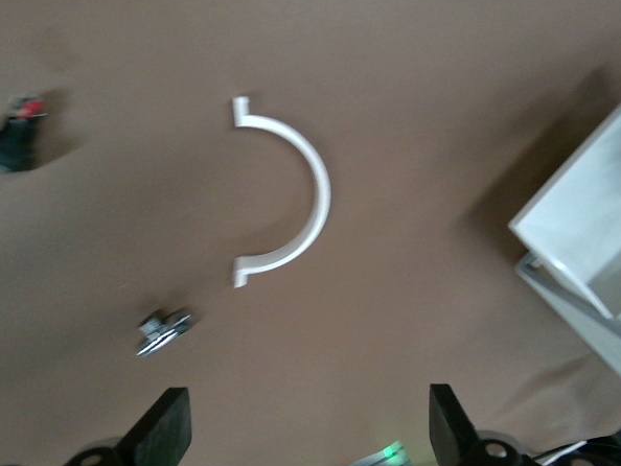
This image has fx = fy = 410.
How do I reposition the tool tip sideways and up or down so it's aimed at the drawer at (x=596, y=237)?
right 304 mm; up 41 mm

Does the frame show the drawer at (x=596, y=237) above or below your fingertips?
above

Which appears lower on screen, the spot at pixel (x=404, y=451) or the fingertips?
the spot at pixel (x=404, y=451)

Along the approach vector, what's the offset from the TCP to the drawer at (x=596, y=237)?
299 mm

